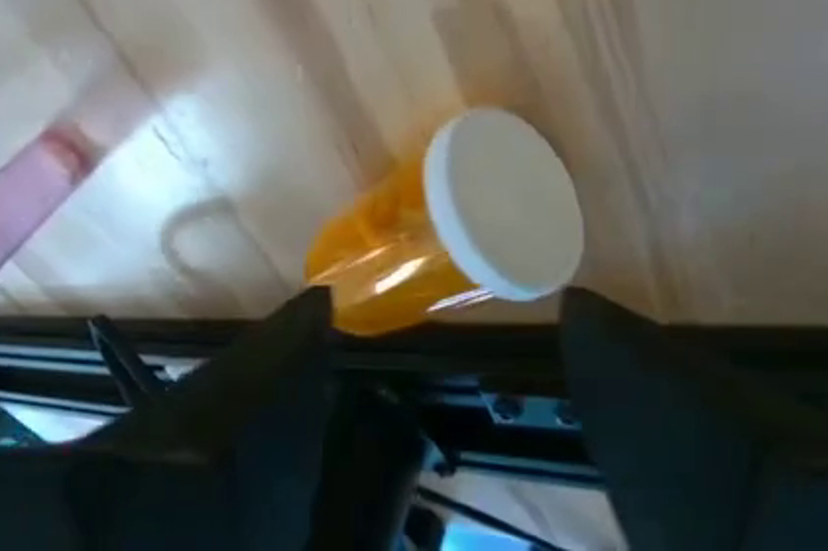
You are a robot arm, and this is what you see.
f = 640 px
| gripper translation to the white cap @ (500,195) | 2 cm right; 1 cm up; 4 cm forward |
| fingertip move to the orange bottle | 0 cm right; 0 cm up; 3 cm forward |
